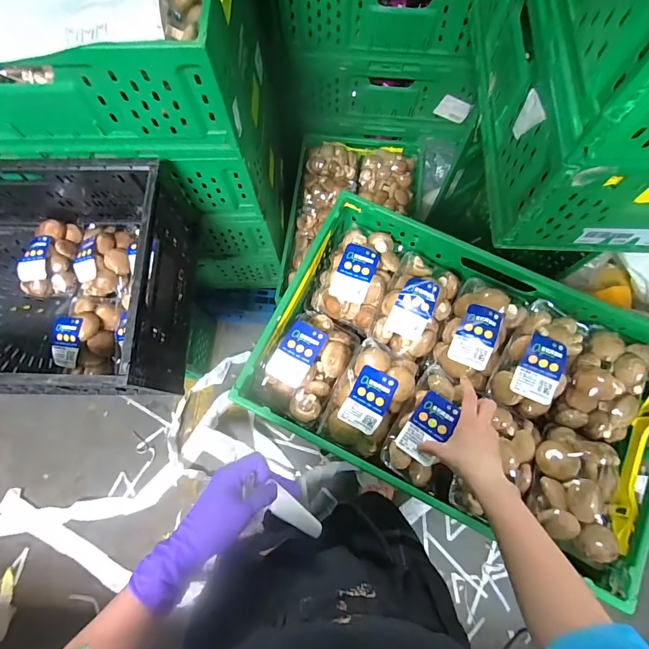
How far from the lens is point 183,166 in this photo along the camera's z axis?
2.319 ft

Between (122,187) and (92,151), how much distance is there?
82 millimetres

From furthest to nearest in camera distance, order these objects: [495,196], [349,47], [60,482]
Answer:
[60,482] > [349,47] > [495,196]

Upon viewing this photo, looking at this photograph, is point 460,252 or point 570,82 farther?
point 460,252

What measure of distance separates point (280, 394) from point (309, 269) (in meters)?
0.21

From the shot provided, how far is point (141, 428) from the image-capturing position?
1.28m

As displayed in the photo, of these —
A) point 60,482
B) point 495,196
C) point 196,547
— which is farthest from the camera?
point 60,482

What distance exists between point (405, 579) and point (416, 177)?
41.26 inches

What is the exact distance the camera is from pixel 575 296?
1.885 feet

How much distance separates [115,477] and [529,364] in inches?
51.28

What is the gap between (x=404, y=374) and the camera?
1.878ft

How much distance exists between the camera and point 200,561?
345mm

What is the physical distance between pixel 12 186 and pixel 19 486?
1.04m

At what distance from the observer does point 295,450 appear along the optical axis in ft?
4.06

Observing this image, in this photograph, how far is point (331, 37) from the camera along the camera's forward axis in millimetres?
941

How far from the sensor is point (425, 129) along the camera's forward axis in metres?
1.13

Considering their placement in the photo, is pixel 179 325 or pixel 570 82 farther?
pixel 179 325

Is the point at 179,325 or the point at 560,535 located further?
the point at 179,325

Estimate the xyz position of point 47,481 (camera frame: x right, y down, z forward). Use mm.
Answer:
(-934, 530, 1274)

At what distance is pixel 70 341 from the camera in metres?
0.71

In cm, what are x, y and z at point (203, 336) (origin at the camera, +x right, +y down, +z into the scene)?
(-40.2, 4.0, 124.9)

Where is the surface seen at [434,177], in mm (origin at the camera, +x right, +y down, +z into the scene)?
(332, -443, 1140)

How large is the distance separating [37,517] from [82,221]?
3.407ft
